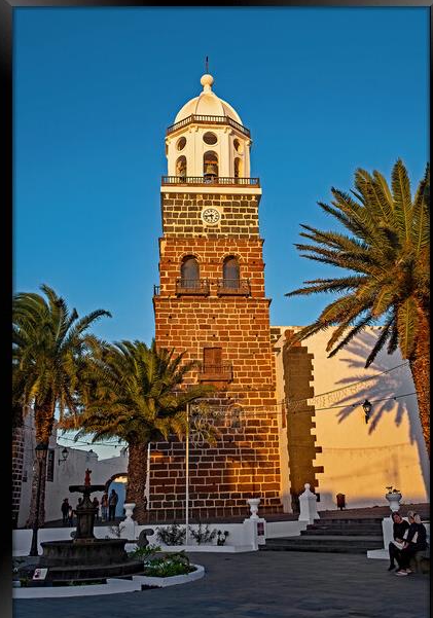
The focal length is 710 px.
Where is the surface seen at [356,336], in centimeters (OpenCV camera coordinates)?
(497, 99, 2527)

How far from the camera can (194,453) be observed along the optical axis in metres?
24.2

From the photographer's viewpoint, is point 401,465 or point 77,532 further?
point 401,465

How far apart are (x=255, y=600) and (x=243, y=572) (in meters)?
3.75

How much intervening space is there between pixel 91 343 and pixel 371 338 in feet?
34.2

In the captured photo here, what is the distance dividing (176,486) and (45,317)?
7419mm

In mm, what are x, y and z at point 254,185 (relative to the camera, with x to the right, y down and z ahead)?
(1446, -4687, 27060)

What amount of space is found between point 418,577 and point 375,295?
5894mm

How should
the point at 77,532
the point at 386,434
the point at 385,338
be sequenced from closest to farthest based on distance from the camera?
the point at 77,532 → the point at 385,338 → the point at 386,434

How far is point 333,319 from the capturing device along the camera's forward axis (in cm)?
1566

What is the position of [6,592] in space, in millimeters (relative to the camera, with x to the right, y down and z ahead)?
(-1827, 2472, 6192)

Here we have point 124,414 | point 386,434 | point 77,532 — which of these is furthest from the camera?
point 386,434

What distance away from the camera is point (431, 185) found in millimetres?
6461

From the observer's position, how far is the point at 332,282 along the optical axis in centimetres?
1599

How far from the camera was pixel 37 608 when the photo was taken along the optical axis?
9.48m

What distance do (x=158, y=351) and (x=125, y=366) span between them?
2.68 meters

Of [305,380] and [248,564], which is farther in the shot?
[305,380]

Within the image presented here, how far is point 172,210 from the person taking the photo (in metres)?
26.7

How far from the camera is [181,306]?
2573cm

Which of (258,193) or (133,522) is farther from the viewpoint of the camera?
(258,193)

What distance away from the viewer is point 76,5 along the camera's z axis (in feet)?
21.5

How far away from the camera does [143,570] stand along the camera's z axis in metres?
12.8

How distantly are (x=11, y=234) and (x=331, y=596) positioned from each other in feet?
21.6
